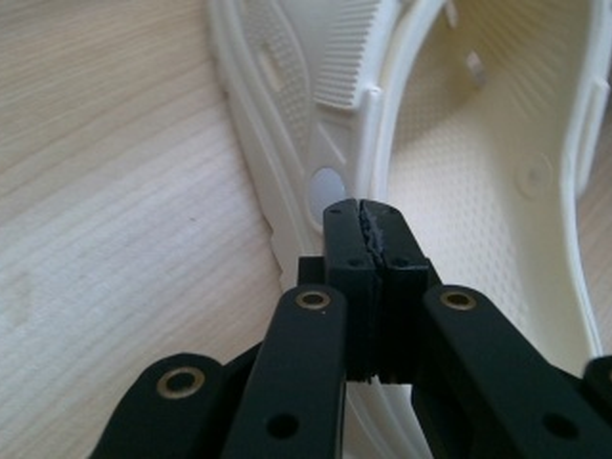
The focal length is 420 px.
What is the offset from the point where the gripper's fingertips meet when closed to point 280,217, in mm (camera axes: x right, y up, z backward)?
(-22, 7, -42)

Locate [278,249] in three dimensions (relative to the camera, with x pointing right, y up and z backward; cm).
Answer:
(-1.0, -0.8, -15.9)

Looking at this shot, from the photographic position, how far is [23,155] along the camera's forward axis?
148 millimetres

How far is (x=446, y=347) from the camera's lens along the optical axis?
6.5 cm

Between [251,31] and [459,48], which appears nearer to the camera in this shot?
[251,31]

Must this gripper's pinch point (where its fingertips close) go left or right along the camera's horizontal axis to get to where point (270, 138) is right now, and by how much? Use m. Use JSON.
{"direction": "left", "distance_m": 0.026}

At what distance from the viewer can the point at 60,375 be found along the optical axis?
0.132 metres

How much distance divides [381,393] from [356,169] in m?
0.059

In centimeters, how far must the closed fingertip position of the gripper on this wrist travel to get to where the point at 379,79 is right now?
4.5

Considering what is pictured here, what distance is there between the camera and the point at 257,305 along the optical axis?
0.504ft

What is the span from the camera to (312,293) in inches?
3.03

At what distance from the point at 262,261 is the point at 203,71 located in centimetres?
8.5

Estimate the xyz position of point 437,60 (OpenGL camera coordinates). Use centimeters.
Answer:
(6.4, 8.2, -19.9)

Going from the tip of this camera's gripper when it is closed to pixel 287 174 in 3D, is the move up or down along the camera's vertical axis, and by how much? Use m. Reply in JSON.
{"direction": "up", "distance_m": 0.021}

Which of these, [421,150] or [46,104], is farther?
[421,150]

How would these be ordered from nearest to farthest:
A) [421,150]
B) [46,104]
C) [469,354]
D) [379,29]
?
[469,354], [379,29], [46,104], [421,150]

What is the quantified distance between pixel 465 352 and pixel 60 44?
7.16 inches

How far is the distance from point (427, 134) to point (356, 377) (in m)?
0.141

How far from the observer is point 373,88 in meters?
0.112

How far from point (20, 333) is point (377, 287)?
4.62 inches

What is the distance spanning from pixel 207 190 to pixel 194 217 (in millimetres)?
12

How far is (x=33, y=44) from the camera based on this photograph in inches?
6.33

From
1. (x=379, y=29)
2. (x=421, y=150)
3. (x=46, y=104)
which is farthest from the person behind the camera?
(x=421, y=150)

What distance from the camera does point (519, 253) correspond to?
0.583 ft

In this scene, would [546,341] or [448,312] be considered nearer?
[448,312]

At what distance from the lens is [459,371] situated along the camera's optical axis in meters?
0.060

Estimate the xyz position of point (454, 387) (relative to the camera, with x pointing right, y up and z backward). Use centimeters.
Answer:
(2.3, -2.4, -6.2)
